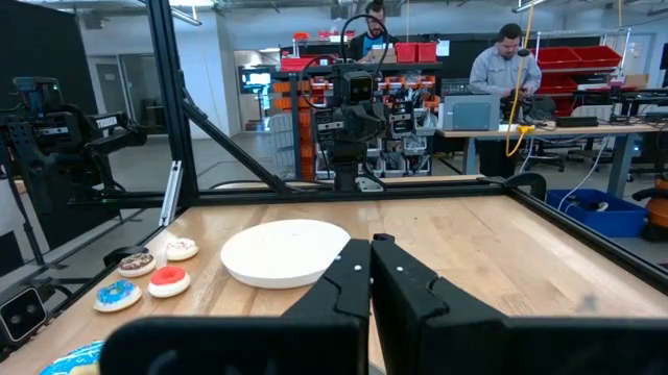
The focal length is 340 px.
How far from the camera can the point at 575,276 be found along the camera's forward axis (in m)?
0.44

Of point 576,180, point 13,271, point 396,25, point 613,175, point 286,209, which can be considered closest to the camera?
point 286,209

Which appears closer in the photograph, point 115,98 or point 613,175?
point 613,175

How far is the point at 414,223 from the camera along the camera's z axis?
0.63 metres

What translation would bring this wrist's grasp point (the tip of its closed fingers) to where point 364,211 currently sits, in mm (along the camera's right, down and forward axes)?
(48, 30, 587)

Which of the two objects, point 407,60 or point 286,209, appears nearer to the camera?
point 286,209

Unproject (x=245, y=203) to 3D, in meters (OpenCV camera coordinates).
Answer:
(-0.207, 0.035, 0.769)

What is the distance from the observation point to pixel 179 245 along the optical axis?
54.6 cm

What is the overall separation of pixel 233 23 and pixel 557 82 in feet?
13.12

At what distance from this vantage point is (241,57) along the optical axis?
15.142 ft

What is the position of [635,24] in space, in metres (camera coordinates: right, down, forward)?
(3.605, -1.984, 4.023)

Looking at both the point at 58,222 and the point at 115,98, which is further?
the point at 115,98

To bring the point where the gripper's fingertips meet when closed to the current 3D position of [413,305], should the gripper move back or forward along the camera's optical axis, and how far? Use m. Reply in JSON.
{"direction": "back", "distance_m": 0.046}

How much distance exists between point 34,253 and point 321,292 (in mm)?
2762

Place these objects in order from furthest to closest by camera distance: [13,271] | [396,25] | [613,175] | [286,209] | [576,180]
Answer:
[396,25] > [576,180] > [613,175] > [13,271] > [286,209]

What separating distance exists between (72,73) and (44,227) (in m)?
1.10

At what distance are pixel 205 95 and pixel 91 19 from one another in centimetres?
169.0

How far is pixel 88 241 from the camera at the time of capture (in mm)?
2359

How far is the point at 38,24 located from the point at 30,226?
128.8cm

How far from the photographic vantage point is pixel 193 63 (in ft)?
14.74

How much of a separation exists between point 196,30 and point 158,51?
4.46 meters

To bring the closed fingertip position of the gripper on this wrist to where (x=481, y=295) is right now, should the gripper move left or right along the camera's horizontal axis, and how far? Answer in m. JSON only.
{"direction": "right", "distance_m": 0.167}

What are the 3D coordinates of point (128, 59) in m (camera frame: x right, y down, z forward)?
(-2.779, -1.725, 4.457)

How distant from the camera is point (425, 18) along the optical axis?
14.440 ft

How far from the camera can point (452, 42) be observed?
3.83 meters

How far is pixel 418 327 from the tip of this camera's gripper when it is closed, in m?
0.05

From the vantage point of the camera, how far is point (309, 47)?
3273 mm
